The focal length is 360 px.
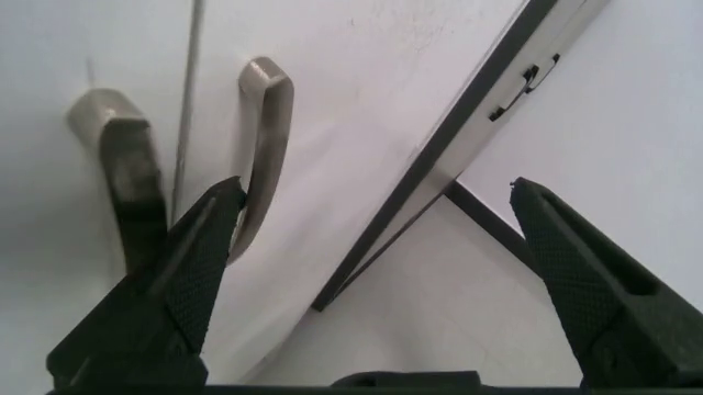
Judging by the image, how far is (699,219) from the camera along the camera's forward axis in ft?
2.89
